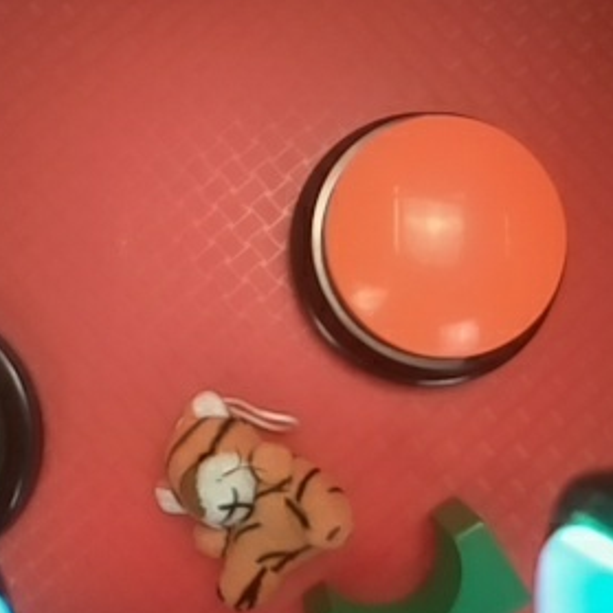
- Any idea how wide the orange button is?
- 7.3 centimetres wide.
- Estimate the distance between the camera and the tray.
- 24.8 centimetres from the camera.
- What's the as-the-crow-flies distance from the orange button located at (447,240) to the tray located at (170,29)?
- Best guess: 12.4 centimetres.
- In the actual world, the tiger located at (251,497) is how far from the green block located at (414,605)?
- I get 6.5 centimetres.
